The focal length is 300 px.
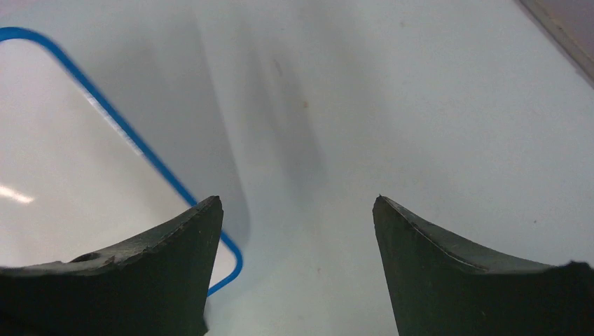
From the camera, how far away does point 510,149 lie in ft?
0.819

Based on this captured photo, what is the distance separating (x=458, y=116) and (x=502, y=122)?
36 millimetres

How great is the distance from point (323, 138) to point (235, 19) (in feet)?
0.649

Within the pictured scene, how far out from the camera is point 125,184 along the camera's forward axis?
7.60 inches

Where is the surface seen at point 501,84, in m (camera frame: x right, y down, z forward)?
(0.183, -0.078, 0.270)

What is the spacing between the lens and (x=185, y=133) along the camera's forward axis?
320 millimetres

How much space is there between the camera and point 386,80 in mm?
294

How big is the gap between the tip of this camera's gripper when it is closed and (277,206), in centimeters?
12.6

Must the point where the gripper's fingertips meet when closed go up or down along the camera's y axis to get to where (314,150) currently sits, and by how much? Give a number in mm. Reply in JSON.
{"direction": "up", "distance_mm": 35}

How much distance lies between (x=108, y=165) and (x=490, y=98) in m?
0.308

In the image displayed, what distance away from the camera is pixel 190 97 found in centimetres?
33.5

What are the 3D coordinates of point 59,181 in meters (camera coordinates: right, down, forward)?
(-0.147, 0.007, 0.182)

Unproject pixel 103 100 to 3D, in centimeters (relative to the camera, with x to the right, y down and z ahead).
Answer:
(-11.6, -4.1, 17.7)

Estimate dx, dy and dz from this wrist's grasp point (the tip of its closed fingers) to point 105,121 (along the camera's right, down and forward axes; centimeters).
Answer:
(-11.5, -4.6, 2.7)

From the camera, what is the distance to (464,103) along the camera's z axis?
27.1cm

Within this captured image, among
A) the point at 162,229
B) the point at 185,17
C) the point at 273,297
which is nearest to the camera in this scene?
the point at 162,229

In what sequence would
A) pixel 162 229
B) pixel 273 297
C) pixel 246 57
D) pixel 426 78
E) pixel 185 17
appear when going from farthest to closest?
pixel 185 17 → pixel 246 57 → pixel 426 78 → pixel 273 297 → pixel 162 229

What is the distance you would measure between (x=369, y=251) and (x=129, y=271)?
20.5cm

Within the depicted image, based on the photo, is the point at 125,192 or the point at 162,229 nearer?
the point at 162,229

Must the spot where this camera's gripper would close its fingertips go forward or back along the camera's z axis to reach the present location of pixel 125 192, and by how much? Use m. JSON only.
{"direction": "forward", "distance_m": 0.045}

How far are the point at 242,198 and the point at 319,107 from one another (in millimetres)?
116

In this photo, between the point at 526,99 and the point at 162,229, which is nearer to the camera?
the point at 162,229

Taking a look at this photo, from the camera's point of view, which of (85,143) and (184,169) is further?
(184,169)

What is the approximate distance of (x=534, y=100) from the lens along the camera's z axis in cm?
26.0

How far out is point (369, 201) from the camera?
10.17 inches

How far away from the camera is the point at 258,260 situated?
0.854ft

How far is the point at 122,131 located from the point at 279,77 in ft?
0.591
